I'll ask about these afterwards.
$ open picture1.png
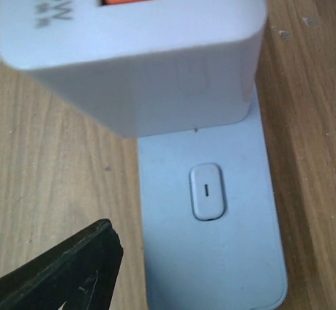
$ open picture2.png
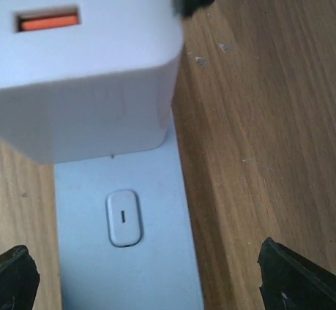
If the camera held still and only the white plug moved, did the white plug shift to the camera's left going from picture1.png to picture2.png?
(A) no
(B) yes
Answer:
(B) yes
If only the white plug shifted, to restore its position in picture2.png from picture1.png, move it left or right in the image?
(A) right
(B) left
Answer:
(B) left
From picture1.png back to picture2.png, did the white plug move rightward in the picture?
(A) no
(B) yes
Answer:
(A) no
